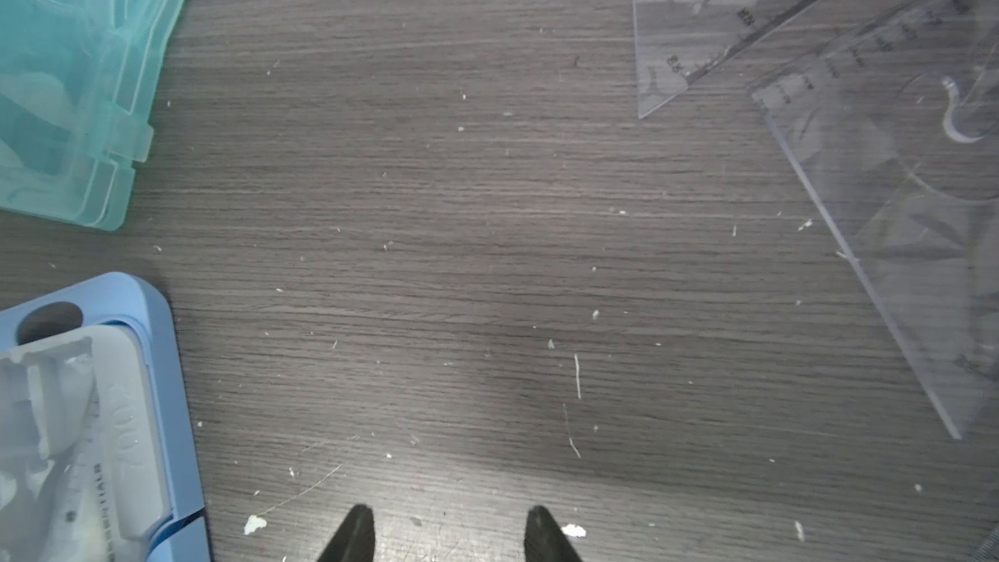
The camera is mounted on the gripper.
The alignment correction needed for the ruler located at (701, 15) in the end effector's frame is 0.100 m to the right and 0.120 m up.
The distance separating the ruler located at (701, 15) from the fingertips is 0.204 m.
